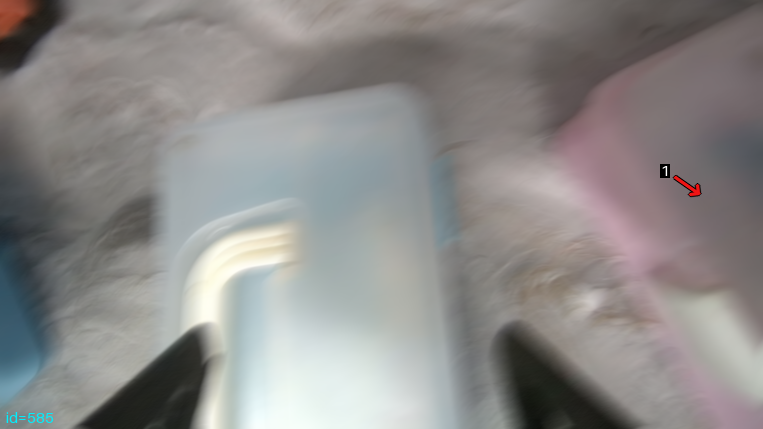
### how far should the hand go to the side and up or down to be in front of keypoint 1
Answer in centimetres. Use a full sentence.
To line the gripper up with keypoint 1, it should move 16.4 cm right and 1.9 cm up.

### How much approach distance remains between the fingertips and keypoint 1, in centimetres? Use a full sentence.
Counting only the direction the gripper points, keypoint 1 is ahead of the jaw tips by 6.4 cm.

